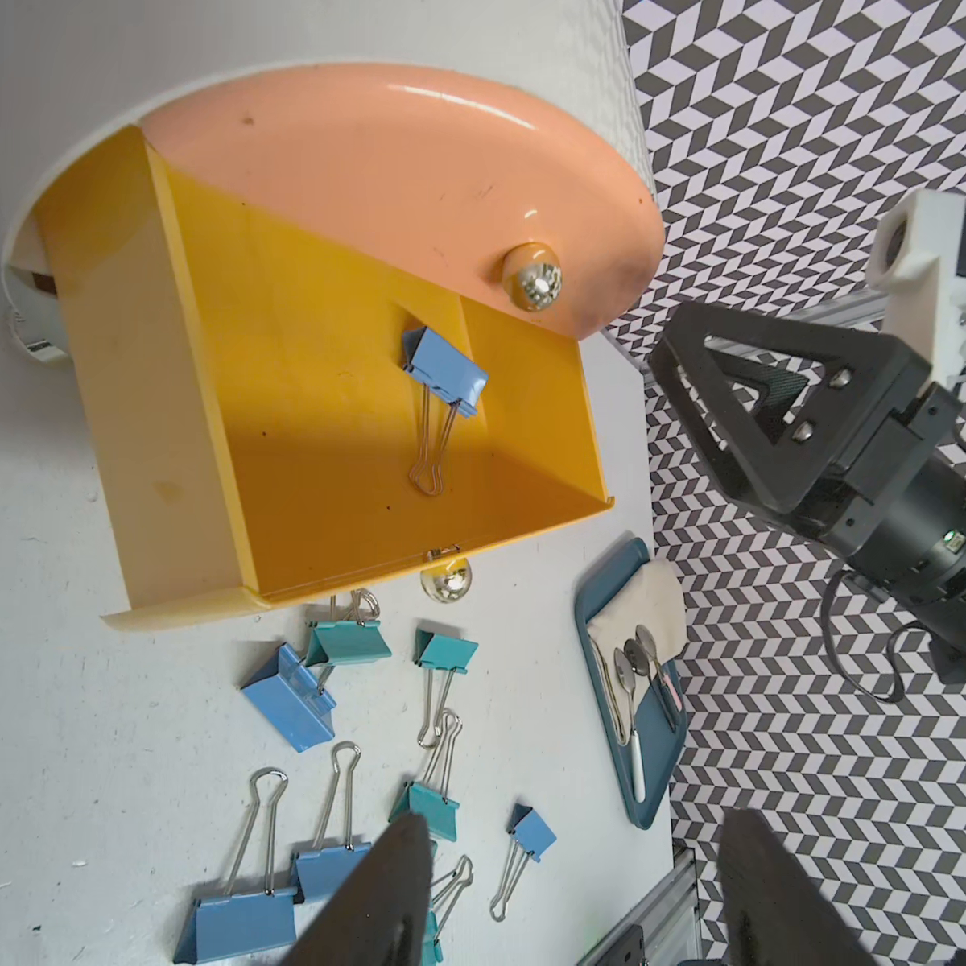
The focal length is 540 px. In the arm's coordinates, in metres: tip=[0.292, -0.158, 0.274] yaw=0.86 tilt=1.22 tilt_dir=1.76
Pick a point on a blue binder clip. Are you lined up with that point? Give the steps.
Blue binder clip: pixel (238, 923)
Where the gripper would land, going straight down: (6, 778)
Gap right in the image ≈ 0.103 m
Gap up in the image ≈ -0.069 m
Image right, in the arm's axes = (cos(yaw), sin(yaw)) = (cos(0.86), sin(0.86)) = (0.652, 0.758)
Image up, in the arm's axes = (-sin(yaw), cos(yaw)) = (-0.758, 0.652)
Move = gap right · image right + gap up · image up = 0.103 · (0.652, 0.758) + (-0.069) · (-0.758, 0.652) = (0.119, 0.033) m
Goal = tip + move = (0.292, -0.158) + (0.119, 0.033) = (0.411, -0.125) m
Length of the move = √(0.119² + 0.033²) = 0.123 m
Lined up (within 0.02 m)? 0.123 ≥ 0.02, so no
